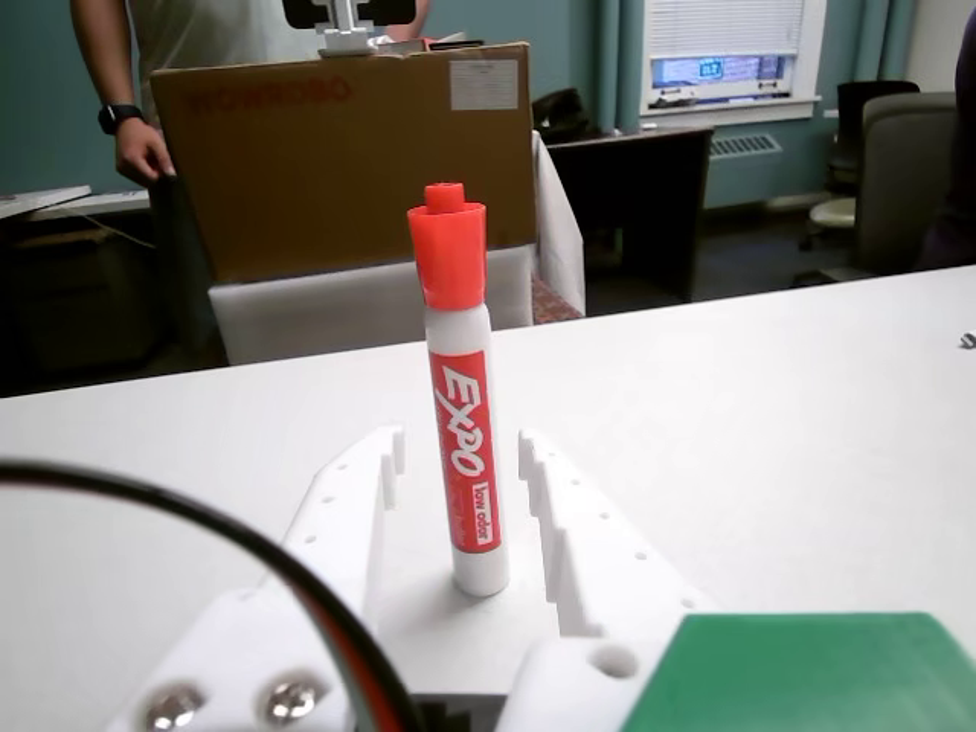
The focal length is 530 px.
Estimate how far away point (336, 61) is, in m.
0.54
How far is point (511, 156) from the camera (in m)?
0.63
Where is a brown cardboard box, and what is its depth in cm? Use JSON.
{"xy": [307, 159], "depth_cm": 57.5}
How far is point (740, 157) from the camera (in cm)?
314.8
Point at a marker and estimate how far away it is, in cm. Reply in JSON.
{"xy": [449, 224], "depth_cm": 10.6}
